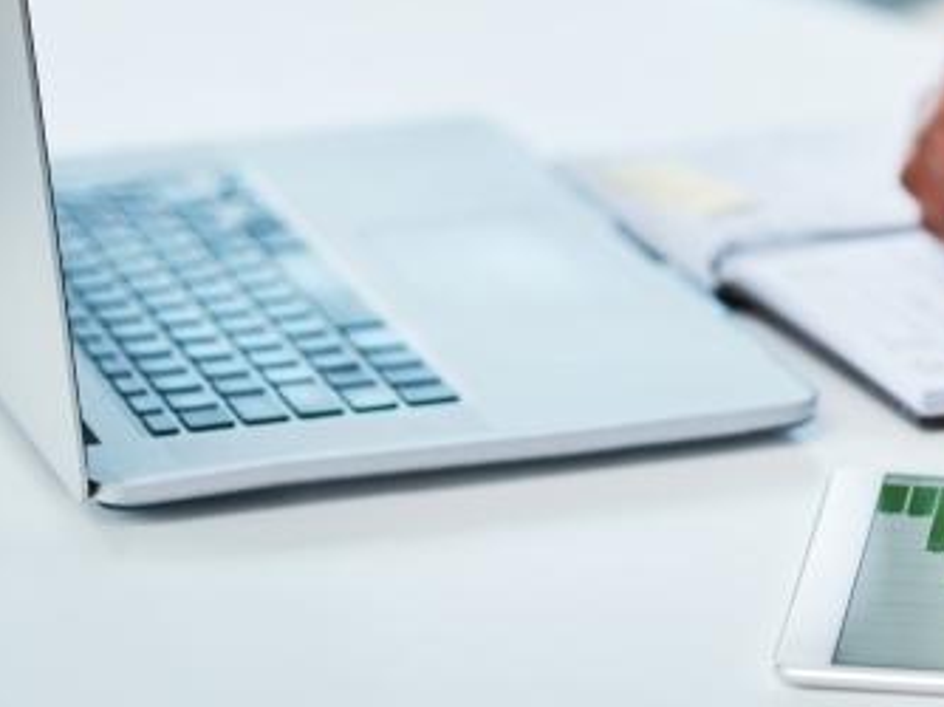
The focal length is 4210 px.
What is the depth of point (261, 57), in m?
1.59
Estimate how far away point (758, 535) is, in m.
1.21
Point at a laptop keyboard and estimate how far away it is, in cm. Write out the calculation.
Location: (224, 312)
Edge pixels: (60, 233), (456, 400)
Size in the image = sqrt((456 - 60)^2 + (400 - 233)^2) = 430 px
True size ≈ 13.2 cm
Distance = focal length * true size / size in the image = 4210 * 13.2 / 430 = 129.2 cm
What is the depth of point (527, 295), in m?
1.32
